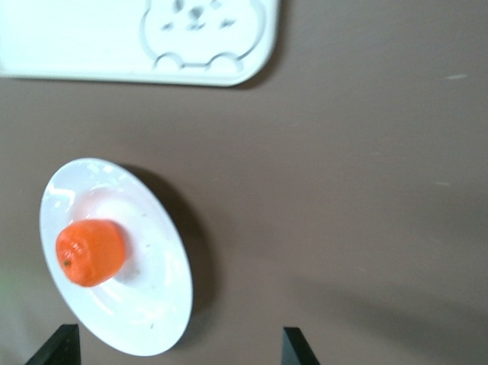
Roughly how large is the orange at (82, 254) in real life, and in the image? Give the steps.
Physical size ≈ 7.0 cm
Edges: (58, 262), (122, 241)
Size in pixels = √((122 − 58)² + (262 − 241)²) = 67 px
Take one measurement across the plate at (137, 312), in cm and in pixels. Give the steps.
Physical size ≈ 21.7 cm
Edges: (69, 163), (163, 351)
Size in pixels = √((163 − 69)² + (351 − 163)²) = 210 px
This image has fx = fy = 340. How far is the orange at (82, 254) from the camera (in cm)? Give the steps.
Distance = focal length × physical size ÷ size in pixels = 340 × 7.0 ÷ 67 = 35.5 cm
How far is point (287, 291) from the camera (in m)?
0.299
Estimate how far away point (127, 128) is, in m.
0.345
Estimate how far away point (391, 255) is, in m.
0.245
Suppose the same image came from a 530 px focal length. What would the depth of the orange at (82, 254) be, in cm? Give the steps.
Distance = focal length × physical size ÷ size in pixels = 530 × 7.0 ÷ 67 = 55.4 cm
